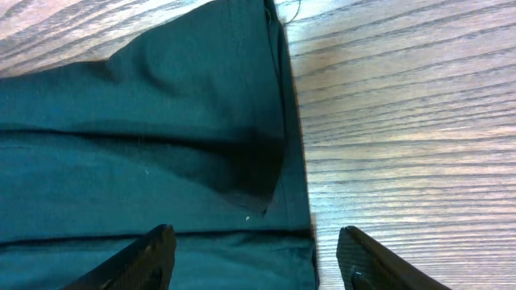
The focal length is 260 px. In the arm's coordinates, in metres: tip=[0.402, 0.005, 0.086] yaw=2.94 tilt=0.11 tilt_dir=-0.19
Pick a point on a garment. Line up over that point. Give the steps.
Garment: pixel (151, 137)
Where the gripper would land: (271, 139)
Offset right in the image ≈ -0.087 m
Offset up in the image ≈ -0.004 m
Image right, in the arm's axes = (cos(yaw), sin(yaw)) = (cos(2.94), sin(2.94)) = (-0.980, 0.200)
Image up, in the arm's axes = (-sin(yaw), cos(yaw)) = (-0.200, -0.980)
Move = offset right * image right + offset up * image up = -0.087 * (-0.980, 0.200) + (-0.004) * (-0.200, -0.980) = (0.086, -0.013) m
New position = tip + move = (0.402, 0.005) + (0.086, -0.013) = (0.488, -0.008) m
Distance to move = sqrt(0.086^2 + (-0.013)^2) = 0.087 m
Lined up already (within 0.02 m)? 0.087 >= 0.02, so no
